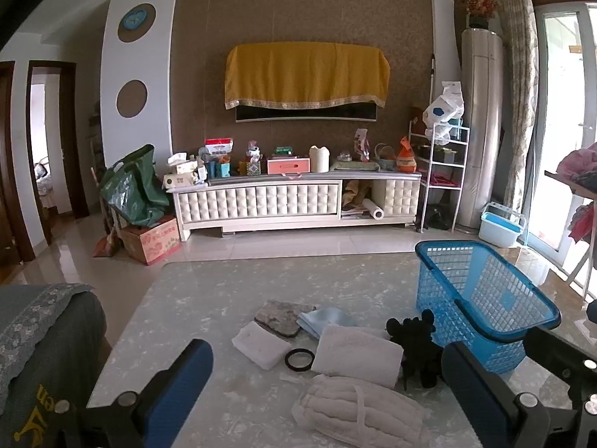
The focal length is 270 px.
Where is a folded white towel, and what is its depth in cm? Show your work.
Position in the image: (357, 354)
Edge pixels: (317, 345), (401, 362)
Span in pixels = √((401 − 317)² + (362 − 345)²) = 86 px
Physical span ≈ 12.3 cm
Depth = focal length × physical span ÷ span in pixels = 270 × 12.3 ÷ 86 = 38.6 cm
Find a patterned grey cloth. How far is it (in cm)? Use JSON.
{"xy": [279, 316], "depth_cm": 48.3}
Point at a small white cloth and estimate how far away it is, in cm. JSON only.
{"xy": [262, 348], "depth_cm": 41.8}
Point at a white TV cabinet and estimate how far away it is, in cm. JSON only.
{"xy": [294, 199], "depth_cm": 172.3}
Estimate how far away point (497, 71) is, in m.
1.33
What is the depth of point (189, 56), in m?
1.38
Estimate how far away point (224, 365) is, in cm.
38.3
